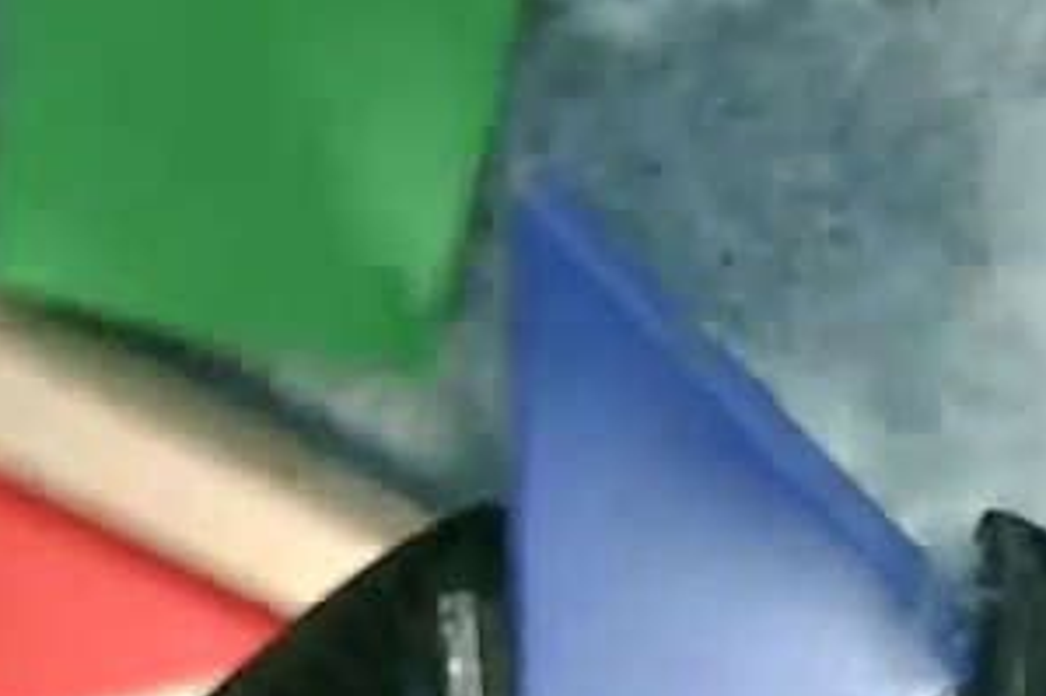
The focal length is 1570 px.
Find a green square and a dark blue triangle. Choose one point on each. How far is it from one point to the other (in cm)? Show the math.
Green square: at (246, 57), depth ≈ 11.2 cm
Dark blue triangle: at (725, 617), depth ≈ 11.3 cm
Gap across the image ≈ 5.2 cm
Depth gap = 11.3 − 11.2 = 0.1 cm
Distance = √(gap across the image² + depth gap²) = √(5.2² + 0.1²) = 5.2 cm
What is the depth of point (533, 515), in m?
0.114
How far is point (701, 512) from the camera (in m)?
0.113
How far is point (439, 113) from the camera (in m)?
0.114
